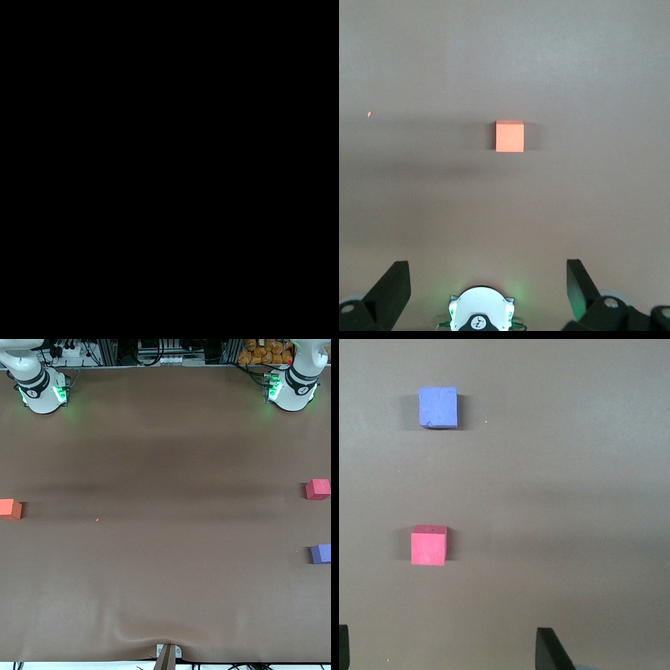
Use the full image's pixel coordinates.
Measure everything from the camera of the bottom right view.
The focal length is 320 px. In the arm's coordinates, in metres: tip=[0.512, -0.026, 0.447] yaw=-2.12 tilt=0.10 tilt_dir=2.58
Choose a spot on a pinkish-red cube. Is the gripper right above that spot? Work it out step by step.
Pinkish-red cube: at (430, 546)
Where the gripper would land: (457, 513)
Offset right in the picture ≈ -0.049 m
Offset up in the picture ≈ -0.050 m
Picture right, in the arm's axes = (cos(yaw), sin(yaw)) = (cos(-2.12), sin(-2.12)) = (-0.522, -0.853)
Picture up, in the arm's axes = (-sin(yaw), cos(yaw)) = (0.853, -0.522)
Move = offset right · picture right + offset up · picture up = -0.049 · (-0.522, -0.853) + (-0.050) · (0.853, -0.522) = (-0.017, 0.068) m
Goal = tip + move = (0.512, -0.026) + (-0.017, 0.068) = (0.495, 0.042) m
Distance to move = √((-0.017)² + 0.068²) = 0.070 m
Lined up (within 0.02 m)? 0.070 ≥ 0.02, so no
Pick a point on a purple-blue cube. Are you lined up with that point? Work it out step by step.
Purple-blue cube: at (438, 406)
Where the gripper would land: (457, 513)
Offset right in the picture ≈ -0.025 m
Offset up in the picture ≈ 0.185 m
Picture right, in the arm's axes = (cos(yaw), sin(yaw)) = (cos(-2.12), sin(-2.12)) = (-0.522, -0.853)
Picture up, in the arm's axes = (-sin(yaw), cos(yaw)) = (0.853, -0.522)
Move = offset right · picture right + offset up · picture up = -0.025 · (-0.522, -0.853) + 0.185 · (0.853, -0.522) = (0.171, -0.075) m
Goal = tip + move = (0.512, -0.026) + (0.171, -0.075) = (0.683, -0.101) m
Distance to move = √(0.171² + (-0.075)²) = 0.187 m
Lined up (within 0.02 m)? 0.187 ≥ 0.02, so no
